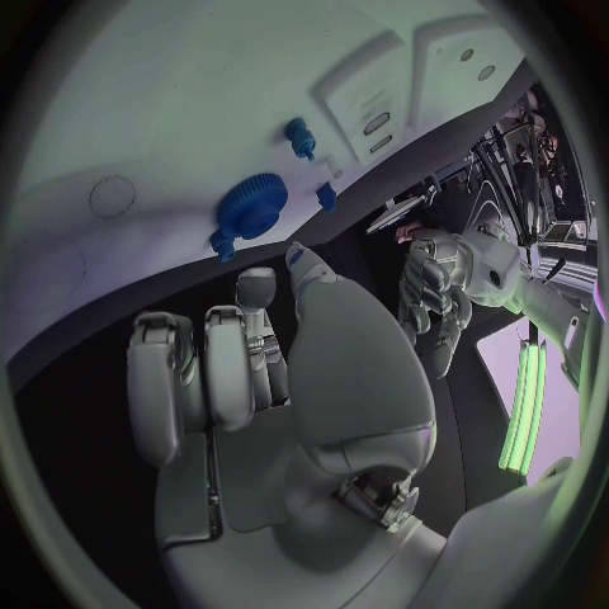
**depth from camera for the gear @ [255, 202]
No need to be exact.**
12 cm

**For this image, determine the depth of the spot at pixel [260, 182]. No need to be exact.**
11 cm

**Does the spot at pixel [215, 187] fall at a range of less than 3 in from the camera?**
no

